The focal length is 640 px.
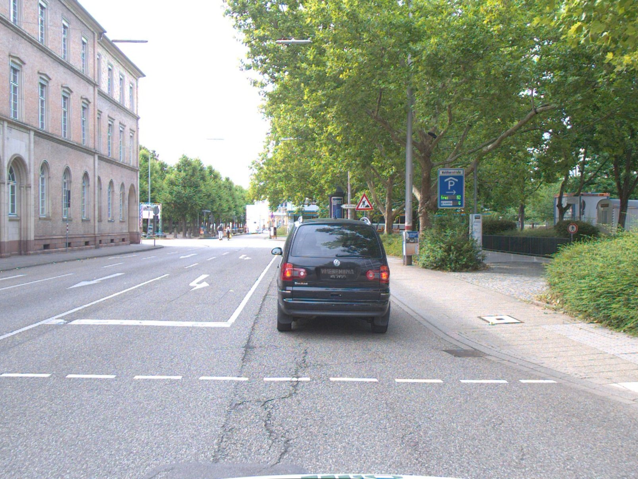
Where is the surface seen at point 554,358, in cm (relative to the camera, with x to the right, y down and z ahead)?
(300, 144, 823)

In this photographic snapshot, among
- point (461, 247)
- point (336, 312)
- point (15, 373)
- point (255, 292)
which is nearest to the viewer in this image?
point (15, 373)

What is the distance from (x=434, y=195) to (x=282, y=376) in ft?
73.7

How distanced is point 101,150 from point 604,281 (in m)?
39.4

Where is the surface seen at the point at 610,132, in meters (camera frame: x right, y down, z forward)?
(12.71, -4.44, 28.10)

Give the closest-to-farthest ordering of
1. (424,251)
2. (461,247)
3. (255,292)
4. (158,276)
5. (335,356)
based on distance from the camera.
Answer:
(335,356) < (255,292) < (158,276) < (461,247) < (424,251)

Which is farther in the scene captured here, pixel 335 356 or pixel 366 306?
pixel 366 306

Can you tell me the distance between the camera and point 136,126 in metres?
53.4

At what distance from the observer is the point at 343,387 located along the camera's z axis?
6.70 meters

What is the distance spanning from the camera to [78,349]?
8.40m

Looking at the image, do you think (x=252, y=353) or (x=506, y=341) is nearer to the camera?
(x=252, y=353)

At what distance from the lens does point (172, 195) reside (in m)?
76.5

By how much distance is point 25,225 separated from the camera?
31.0 metres

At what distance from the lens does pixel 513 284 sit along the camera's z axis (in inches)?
680

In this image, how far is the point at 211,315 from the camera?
1173cm

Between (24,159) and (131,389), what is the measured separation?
27301 mm

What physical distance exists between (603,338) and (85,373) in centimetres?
708

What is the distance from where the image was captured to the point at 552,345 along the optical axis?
29.6 ft

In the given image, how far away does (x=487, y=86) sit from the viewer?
1989 cm

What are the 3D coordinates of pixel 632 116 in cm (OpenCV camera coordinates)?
(1284, -479, 2638)

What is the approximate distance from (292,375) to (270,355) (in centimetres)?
126

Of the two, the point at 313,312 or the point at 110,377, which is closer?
the point at 110,377

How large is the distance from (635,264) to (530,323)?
7.09 feet
